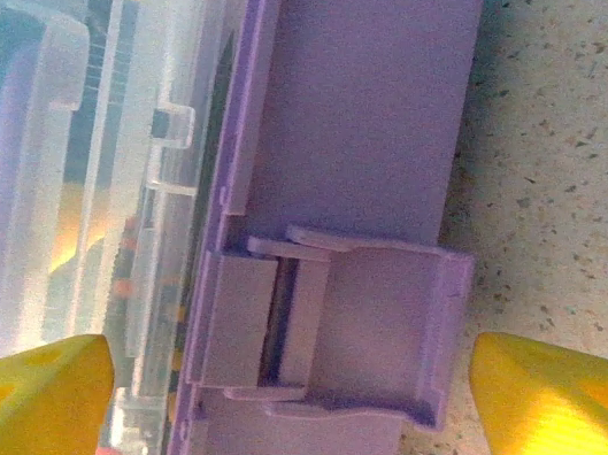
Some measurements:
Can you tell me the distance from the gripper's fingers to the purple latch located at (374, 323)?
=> 2.3 centimetres.
